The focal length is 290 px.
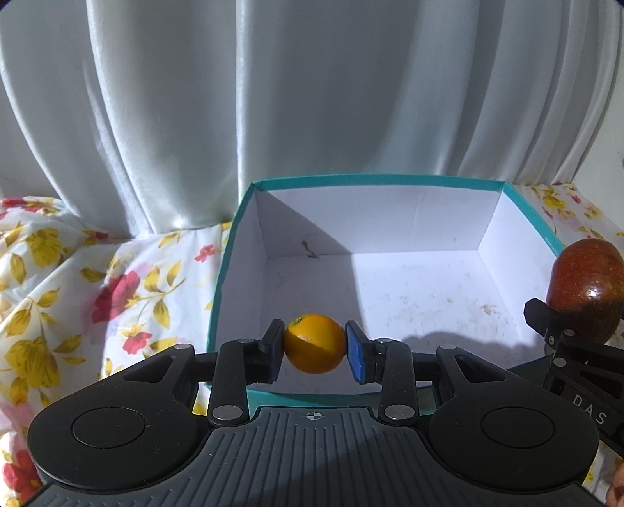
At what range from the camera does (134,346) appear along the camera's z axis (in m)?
0.262

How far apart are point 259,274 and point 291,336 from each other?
17.8cm

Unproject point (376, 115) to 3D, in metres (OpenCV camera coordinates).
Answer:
(0.083, -0.183, 0.339)

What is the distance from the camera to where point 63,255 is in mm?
292

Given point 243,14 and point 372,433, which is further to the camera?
point 243,14

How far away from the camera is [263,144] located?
31.8 cm

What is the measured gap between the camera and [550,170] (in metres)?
0.452

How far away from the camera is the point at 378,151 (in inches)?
15.02

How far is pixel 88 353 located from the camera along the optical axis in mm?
252

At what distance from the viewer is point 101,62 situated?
0.616 feet

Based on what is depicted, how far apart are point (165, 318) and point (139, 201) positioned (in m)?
0.171

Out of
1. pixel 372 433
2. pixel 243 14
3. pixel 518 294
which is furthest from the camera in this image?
pixel 518 294

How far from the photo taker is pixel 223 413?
0.061 metres

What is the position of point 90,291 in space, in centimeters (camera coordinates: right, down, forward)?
(-29.0, 4.4, 29.9)

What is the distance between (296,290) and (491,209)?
0.245 metres

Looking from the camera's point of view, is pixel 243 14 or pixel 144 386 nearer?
pixel 144 386

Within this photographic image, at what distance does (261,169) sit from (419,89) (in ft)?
0.755

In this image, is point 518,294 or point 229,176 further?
point 229,176

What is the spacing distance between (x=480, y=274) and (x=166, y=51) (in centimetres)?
43.6

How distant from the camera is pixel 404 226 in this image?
0.312 m

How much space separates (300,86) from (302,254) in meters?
0.193

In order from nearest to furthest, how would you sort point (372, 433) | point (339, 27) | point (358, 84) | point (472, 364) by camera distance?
point (372, 433), point (472, 364), point (339, 27), point (358, 84)

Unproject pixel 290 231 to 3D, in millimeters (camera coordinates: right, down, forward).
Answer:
(-23, -28, 314)
